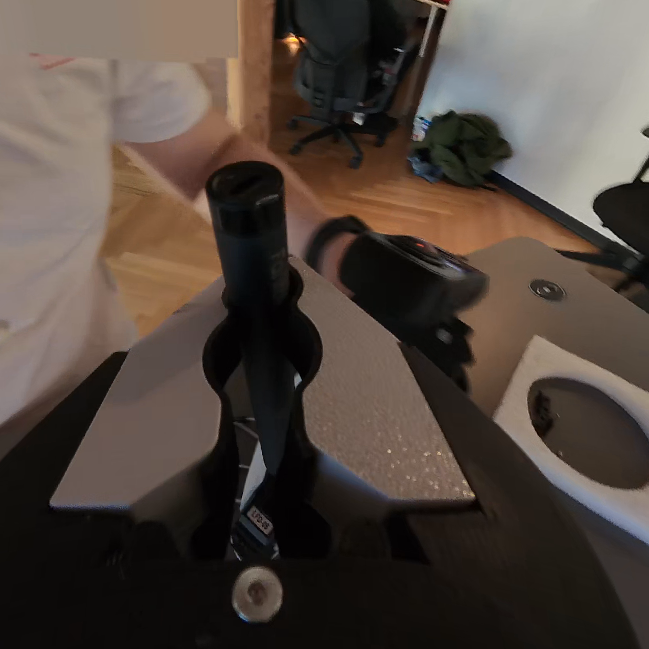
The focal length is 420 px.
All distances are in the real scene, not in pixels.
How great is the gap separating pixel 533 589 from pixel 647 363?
434mm

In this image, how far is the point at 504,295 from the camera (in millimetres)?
450

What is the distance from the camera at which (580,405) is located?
373 millimetres

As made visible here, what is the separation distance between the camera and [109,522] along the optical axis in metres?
0.06

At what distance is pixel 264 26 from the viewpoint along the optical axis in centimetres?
192.6

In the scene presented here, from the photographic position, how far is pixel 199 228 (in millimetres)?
2084

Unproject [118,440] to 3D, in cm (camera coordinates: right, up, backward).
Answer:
(-3.7, -2.0, -7.0)

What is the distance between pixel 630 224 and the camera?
70.51 inches

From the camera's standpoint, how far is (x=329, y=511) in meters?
0.07

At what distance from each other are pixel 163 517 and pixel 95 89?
296mm

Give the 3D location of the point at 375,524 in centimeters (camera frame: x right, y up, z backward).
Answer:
(0.6, -2.9, -6.5)

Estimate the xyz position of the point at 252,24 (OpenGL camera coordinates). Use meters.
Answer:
(-0.361, 1.428, -1.890)

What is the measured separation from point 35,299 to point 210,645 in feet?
0.96

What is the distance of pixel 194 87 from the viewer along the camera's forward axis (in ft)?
1.07

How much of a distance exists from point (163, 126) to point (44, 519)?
1.126 feet

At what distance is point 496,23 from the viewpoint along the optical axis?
2408mm
